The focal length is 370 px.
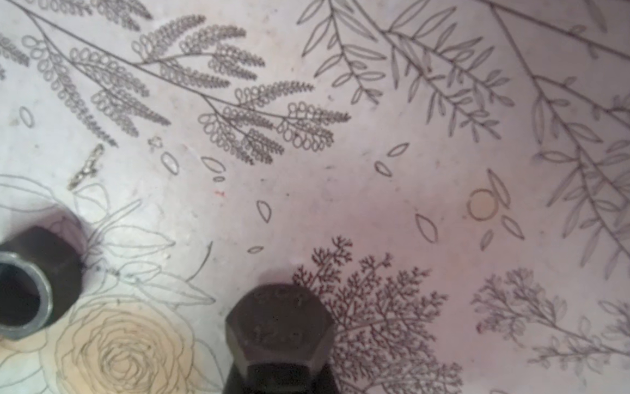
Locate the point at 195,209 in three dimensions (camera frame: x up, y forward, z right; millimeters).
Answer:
(-3, 88, -30)

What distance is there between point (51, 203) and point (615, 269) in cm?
14.1

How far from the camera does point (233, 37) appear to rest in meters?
0.078

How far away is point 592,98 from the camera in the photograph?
88 millimetres

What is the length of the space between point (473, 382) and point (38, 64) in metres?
0.132

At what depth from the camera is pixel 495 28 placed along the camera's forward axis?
82mm

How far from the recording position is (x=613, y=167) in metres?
0.093

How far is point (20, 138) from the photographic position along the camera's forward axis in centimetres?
8.0

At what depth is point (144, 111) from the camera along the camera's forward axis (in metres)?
0.081

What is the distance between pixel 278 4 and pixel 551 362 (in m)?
0.110

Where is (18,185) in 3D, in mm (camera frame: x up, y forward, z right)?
(3, 83, -72)

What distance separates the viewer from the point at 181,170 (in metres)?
0.085

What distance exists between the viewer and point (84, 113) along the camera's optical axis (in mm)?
80

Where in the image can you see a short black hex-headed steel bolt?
(279, 337)

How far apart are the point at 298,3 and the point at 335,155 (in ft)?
0.108
